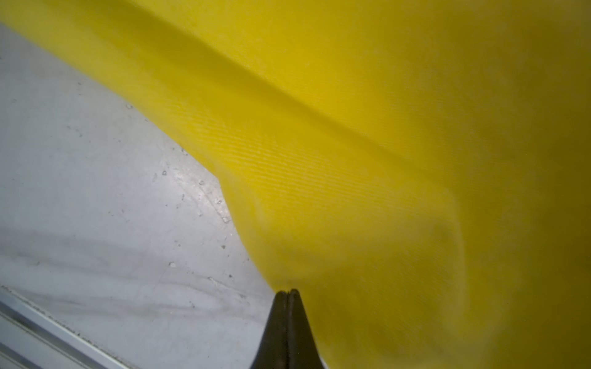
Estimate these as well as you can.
Check: point <298, 307> nearer than 40 mm to camera? Yes or no?
no
Check: point <430, 87> nearer than 47 mm to camera? Yes or no?
no
Check: point <526, 79> nearer than 40 mm to camera? Yes or no?
no
Check: point <201, 265> nearer than 200 mm to camera? Yes or no?
yes
Check: point <500, 178> nearer than 200 mm to camera? Yes or no?
yes
Check: point <92, 328> nearer than 90 mm to camera? Yes or no?
no
What depth would a depth sensor at the camera report for point <432, 78>? Roughly is fine.
93 mm
